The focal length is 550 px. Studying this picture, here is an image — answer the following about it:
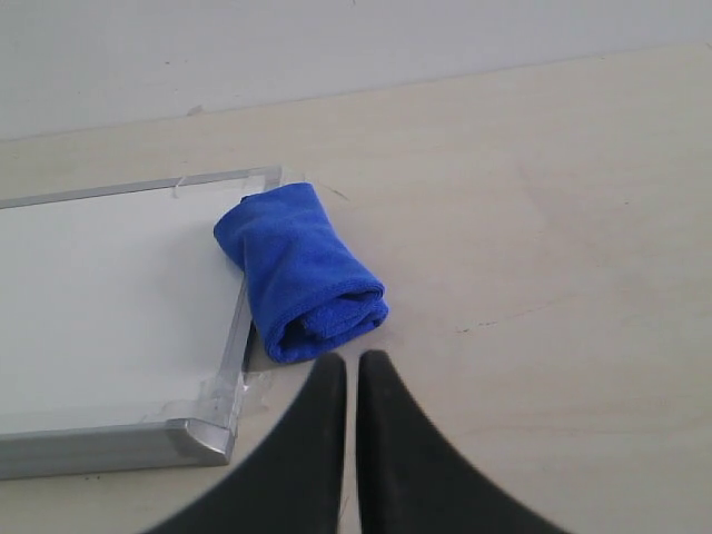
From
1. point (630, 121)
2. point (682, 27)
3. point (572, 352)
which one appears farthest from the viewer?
point (682, 27)

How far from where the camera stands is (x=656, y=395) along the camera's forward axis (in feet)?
0.944

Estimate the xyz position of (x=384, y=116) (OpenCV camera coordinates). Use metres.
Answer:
(0.032, -0.137, 0.590)

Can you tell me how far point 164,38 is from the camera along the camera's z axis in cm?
62.2

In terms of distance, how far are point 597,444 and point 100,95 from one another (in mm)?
641

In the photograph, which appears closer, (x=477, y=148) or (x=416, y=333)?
(x=416, y=333)

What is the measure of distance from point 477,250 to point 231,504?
35.0 centimetres

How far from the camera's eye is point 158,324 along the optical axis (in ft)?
1.267

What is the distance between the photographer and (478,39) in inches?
24.41

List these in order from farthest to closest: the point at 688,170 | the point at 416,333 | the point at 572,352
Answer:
the point at 688,170 > the point at 416,333 > the point at 572,352

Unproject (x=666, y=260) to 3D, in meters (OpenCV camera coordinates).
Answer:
(0.204, 0.011, 0.362)

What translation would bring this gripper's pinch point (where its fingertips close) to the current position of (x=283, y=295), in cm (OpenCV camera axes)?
(-4.2, -0.1, 20.4)

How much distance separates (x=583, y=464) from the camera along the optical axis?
0.266 meters

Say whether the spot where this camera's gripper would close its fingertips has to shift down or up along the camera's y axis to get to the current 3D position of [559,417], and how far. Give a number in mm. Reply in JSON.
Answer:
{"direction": "down", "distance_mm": 58}

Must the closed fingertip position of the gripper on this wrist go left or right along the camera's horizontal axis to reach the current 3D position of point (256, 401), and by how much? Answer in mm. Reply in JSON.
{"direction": "left", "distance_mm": 58}

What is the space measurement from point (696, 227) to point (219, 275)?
13.48 inches

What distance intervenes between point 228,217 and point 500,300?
20.7cm

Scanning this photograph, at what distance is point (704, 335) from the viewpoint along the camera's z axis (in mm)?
312

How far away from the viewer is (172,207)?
1.656 ft

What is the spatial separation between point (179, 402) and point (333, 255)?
0.128 metres

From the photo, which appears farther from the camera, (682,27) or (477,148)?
(682,27)

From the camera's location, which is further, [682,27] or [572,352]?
[682,27]

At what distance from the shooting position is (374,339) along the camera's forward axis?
1.134 ft

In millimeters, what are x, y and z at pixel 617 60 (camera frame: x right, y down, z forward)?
(290, -201, 610)

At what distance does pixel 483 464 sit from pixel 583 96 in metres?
0.418

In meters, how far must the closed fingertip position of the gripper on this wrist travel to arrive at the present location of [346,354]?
0.221

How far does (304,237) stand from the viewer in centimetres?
36.2
